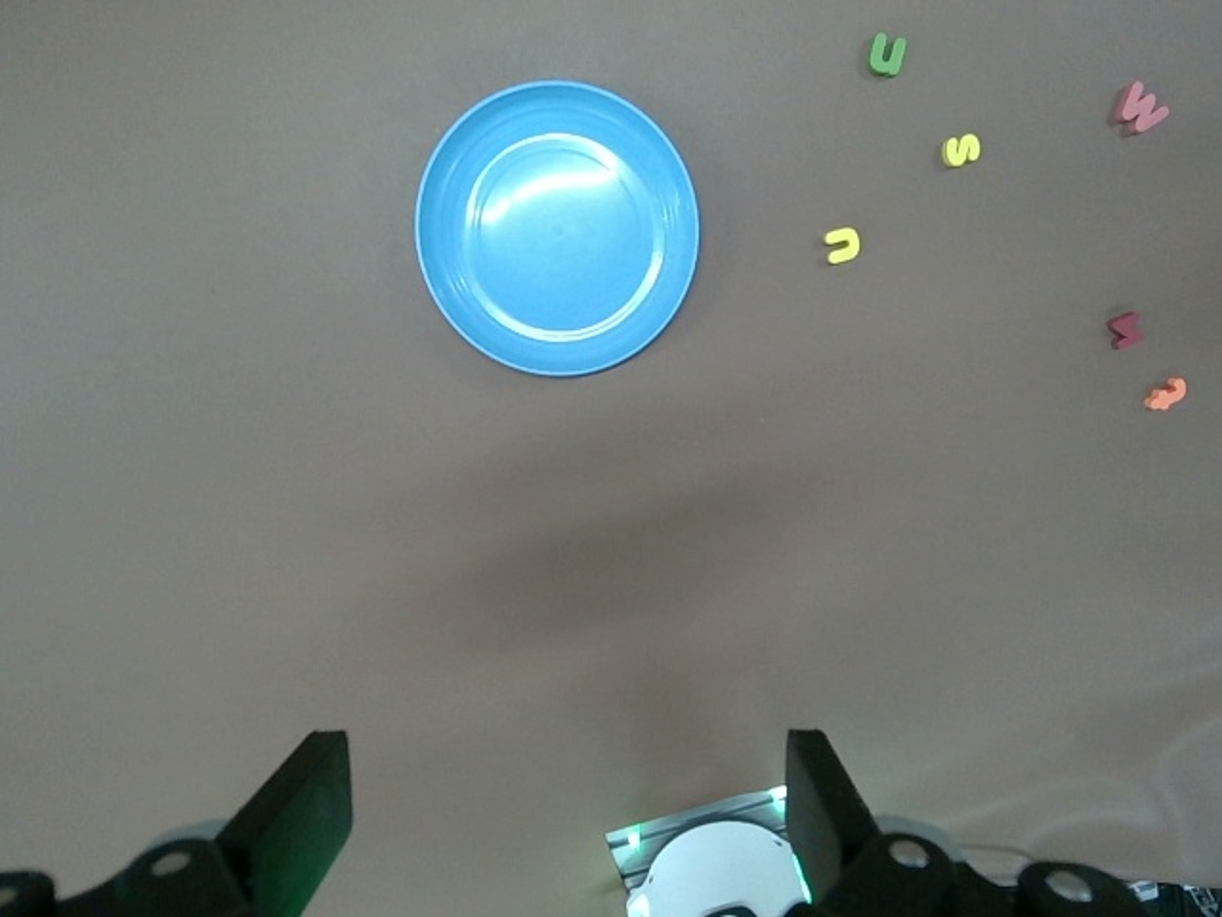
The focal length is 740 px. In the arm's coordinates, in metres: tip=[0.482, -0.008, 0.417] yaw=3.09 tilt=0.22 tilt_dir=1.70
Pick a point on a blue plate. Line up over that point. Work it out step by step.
Blue plate: pixel (558, 220)
Spot straight below the gripper: (579, 383)
Error right in the picture ~ -0.011 m
Error up in the picture ~ 0.119 m
Picture right, in the arm's axes = (cos(yaw), sin(yaw)) = (cos(3.09), sin(3.09)) = (-0.999, 0.052)
Picture up, in the arm's axes = (-sin(yaw), cos(yaw)) = (-0.052, -0.999)
Move = error right * picture right + error up * picture up = -0.011 * (-0.999, 0.052) + 0.119 * (-0.052, -0.999) = (0.005, -0.119) m
New position = tip + move = (0.482, -0.008) + (0.005, -0.119) = (0.487, -0.127) m
Distance to move = sqrt(0.005**2 + (-0.119)**2) = 0.119 m
Already lined up (within 0.02 m)? 0.119 >= 0.02, so no
